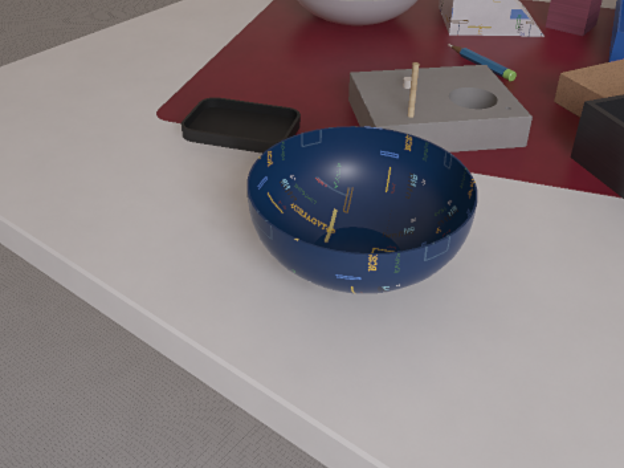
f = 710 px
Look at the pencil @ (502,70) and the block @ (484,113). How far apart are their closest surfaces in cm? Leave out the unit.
3.6
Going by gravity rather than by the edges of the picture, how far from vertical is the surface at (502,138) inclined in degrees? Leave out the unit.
0
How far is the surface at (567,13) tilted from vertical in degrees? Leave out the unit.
0
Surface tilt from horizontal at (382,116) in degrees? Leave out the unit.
0
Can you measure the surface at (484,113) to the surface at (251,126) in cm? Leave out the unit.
19.1
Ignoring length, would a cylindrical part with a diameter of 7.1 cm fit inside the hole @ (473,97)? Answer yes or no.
No
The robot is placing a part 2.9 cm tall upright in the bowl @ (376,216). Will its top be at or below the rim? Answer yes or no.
Yes
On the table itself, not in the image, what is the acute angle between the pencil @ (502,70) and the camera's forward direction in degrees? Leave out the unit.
33
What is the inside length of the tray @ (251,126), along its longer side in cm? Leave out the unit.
8.7
